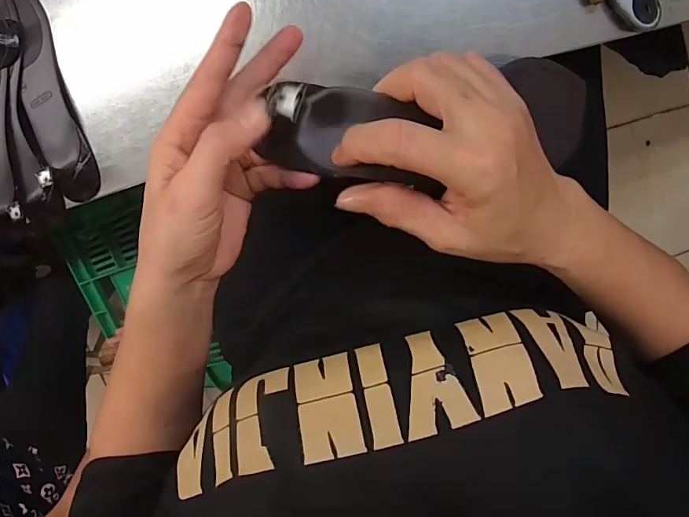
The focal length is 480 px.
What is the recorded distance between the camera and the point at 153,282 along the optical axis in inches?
9.78

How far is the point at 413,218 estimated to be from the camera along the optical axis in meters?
0.243

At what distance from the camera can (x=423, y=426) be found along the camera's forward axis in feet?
0.702

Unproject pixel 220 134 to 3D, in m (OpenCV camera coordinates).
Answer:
(-0.057, -0.058, 0.214)

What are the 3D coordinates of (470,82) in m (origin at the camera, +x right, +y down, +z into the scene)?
(0.064, -0.082, 0.218)

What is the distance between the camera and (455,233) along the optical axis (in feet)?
0.799

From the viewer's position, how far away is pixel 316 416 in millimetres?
222

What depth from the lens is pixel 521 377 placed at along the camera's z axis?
213 millimetres

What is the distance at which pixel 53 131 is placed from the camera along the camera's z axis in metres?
0.353

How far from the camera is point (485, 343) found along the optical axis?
229mm

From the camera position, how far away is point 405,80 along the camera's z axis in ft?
0.720

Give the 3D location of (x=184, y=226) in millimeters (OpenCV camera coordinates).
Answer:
(-78, -15, 226)

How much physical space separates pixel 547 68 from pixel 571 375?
207 mm
